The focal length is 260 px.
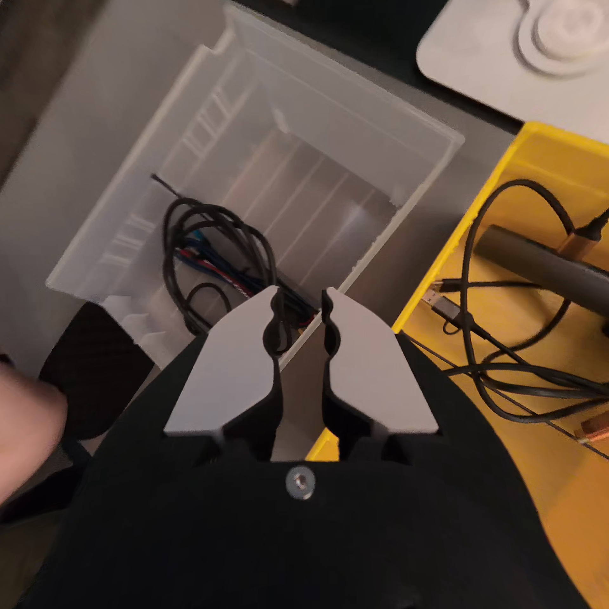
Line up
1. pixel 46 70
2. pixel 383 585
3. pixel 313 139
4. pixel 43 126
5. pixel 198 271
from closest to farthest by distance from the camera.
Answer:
pixel 383 585 → pixel 313 139 → pixel 198 271 → pixel 43 126 → pixel 46 70

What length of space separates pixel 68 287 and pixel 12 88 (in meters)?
2.303

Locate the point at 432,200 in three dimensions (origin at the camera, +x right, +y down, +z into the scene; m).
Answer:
(0.127, -0.103, 0.254)

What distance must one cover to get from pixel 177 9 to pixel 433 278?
48.4 centimetres

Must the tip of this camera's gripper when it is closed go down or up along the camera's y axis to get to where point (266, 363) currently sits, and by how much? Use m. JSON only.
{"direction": "down", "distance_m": 0.026}

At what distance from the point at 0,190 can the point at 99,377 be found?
0.355 metres

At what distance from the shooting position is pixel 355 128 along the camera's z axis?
0.214 m

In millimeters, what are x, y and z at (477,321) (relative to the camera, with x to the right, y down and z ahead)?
(161, 16, 238)

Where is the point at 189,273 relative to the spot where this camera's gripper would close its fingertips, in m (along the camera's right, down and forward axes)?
(-0.139, -0.030, 0.165)

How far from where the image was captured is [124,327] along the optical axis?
27.1 centimetres

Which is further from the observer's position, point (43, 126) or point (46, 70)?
point (46, 70)

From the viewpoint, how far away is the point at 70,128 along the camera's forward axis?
14.56 inches

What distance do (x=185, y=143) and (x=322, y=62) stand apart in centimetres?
13.7

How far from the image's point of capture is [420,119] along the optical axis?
0.165 meters

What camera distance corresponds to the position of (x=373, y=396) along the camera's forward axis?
2.83 inches

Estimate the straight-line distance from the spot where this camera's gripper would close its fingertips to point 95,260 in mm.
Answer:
223

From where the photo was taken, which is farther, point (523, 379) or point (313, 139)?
point (313, 139)

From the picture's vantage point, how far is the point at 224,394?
0.072 metres

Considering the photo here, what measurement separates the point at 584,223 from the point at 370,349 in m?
0.213

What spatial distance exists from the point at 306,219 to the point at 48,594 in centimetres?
28.3

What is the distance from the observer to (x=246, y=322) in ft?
0.333

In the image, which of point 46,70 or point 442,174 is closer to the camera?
point 442,174

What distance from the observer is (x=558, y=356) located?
22.2cm

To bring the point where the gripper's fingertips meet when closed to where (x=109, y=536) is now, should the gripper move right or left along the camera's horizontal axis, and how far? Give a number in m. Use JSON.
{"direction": "left", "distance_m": 0.032}

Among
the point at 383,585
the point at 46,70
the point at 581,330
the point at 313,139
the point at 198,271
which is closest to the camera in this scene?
the point at 383,585

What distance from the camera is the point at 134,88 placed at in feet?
1.141

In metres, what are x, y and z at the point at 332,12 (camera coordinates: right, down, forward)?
(0.032, -0.329, 0.288)
